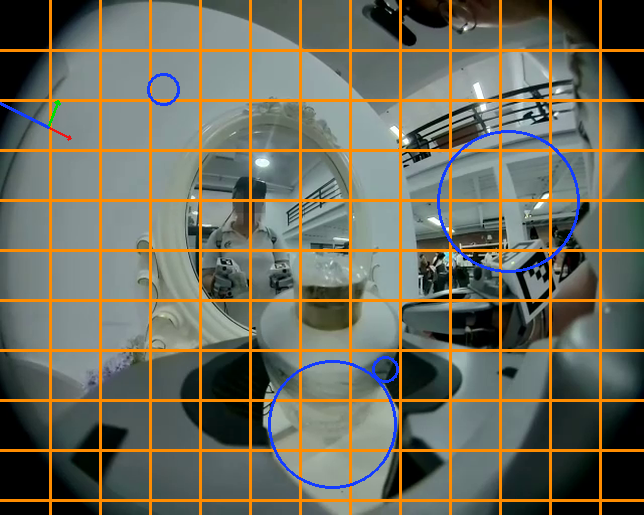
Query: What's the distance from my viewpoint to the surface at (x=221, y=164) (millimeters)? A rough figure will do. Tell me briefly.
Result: Looks like 280 millimetres.
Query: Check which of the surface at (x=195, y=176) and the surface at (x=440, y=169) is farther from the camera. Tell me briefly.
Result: It's the surface at (x=440, y=169).
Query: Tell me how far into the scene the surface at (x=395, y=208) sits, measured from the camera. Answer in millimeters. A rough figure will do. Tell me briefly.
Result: Looks like 722 millimetres.
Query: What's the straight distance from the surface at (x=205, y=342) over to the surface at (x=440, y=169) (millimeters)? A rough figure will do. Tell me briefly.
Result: That's roughly 3188 millimetres.
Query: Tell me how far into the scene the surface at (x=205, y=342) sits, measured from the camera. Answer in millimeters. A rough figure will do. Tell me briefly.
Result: Somewhere near 213 millimetres.
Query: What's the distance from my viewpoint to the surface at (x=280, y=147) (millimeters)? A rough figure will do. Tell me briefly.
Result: 381 millimetres.
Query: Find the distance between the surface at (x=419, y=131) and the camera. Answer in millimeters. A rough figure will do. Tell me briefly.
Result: Roughly 2225 millimetres from the viewpoint.
